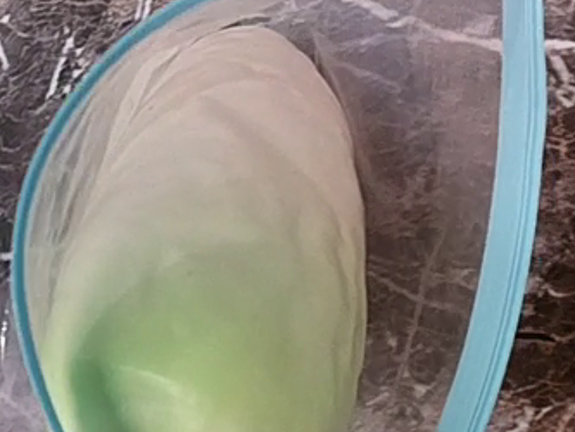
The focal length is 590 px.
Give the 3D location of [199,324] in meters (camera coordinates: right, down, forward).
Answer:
(-0.015, 0.018, 0.098)

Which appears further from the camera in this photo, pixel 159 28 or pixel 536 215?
pixel 159 28

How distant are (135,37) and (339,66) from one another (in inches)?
4.51

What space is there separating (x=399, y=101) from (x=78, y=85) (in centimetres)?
17.6

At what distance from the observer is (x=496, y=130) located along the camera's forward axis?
20.7 cm

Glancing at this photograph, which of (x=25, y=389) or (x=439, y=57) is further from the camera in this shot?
(x=25, y=389)

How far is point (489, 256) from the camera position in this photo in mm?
201

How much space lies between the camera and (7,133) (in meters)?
0.33

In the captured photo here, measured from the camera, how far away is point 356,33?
0.24m

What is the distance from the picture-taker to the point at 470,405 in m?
0.19

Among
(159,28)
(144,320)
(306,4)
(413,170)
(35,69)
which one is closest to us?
(144,320)

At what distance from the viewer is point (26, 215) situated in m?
0.31

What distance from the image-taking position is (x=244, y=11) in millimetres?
264

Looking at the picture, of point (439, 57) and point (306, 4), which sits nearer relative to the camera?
point (439, 57)

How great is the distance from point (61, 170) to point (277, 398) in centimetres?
23.9

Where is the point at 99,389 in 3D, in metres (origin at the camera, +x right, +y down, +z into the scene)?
(-0.032, 0.030, 0.095)

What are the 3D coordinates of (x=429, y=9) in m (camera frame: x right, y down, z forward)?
(0.059, -0.083, 0.225)

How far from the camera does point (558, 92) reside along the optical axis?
0.20 meters

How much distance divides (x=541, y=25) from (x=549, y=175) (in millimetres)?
58

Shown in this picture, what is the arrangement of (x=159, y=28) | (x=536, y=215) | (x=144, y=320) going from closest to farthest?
1. (x=144, y=320)
2. (x=536, y=215)
3. (x=159, y=28)

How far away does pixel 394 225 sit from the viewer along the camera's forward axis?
0.22 meters

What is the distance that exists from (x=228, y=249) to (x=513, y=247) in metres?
0.13

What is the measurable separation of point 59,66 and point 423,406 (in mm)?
261
